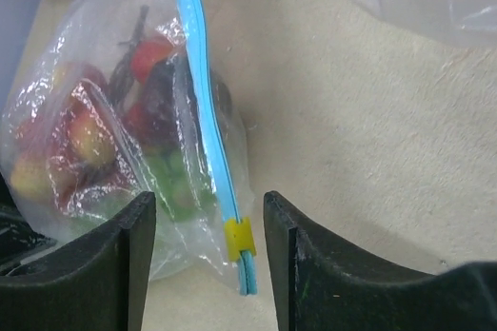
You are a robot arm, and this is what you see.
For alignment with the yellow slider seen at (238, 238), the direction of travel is right.
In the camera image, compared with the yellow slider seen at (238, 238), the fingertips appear higher.
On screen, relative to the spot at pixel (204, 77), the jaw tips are lower.
